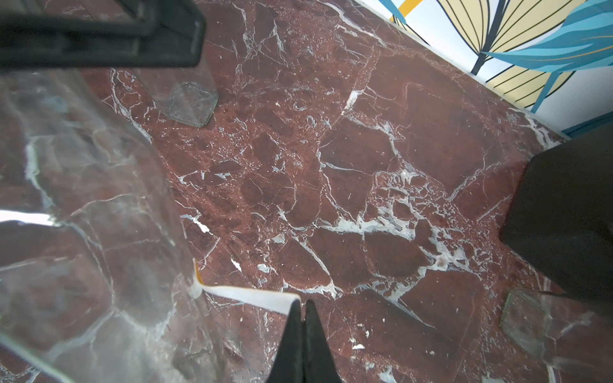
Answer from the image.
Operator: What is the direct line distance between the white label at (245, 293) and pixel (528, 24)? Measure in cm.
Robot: Best guess: 48.5 cm.
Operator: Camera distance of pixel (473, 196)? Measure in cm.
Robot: Around 27.9 cm.
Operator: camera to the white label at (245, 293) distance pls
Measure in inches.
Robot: Close to 8.5 in.
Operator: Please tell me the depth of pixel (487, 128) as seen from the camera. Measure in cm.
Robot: About 31.4 cm from the camera.
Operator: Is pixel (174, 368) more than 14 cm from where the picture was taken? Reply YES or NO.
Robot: YES.
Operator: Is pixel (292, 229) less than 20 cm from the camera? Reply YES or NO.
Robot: NO.
